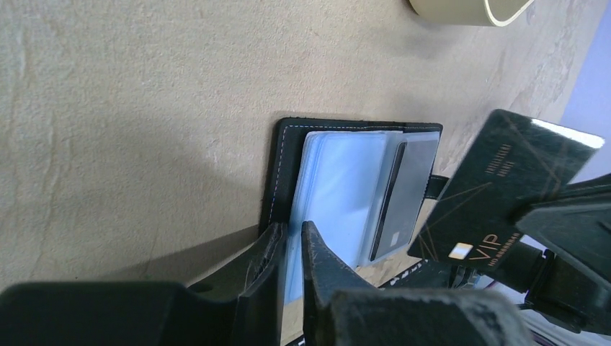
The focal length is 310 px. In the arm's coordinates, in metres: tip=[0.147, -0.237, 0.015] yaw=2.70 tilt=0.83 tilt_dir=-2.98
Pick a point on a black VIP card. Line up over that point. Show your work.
Black VIP card: pixel (529, 154)
Where the gripper would land: (280, 219)
Error right in the image ~ 0.080 m
Error up in the image ~ 0.037 m
Image right, in the arm's axes = (cos(yaw), sin(yaw)) = (cos(2.70), sin(2.70)) = (-0.904, 0.427)
Image up, in the arm's axes = (-sin(yaw), cos(yaw)) = (-0.427, -0.904)
Move = error right * image right + error up * image up = 0.080 * (-0.904, 0.427) + 0.037 * (-0.427, -0.904) = (-0.088, 0.001) m
Target = tip + move = (0.147, -0.237) + (-0.088, 0.001) = (0.059, -0.236) m
Distance to move = sqrt((-0.088)**2 + 0.001**2) = 0.088 m
Lined up before the move (within 0.02 m)? 0.088 >= 0.02, so no
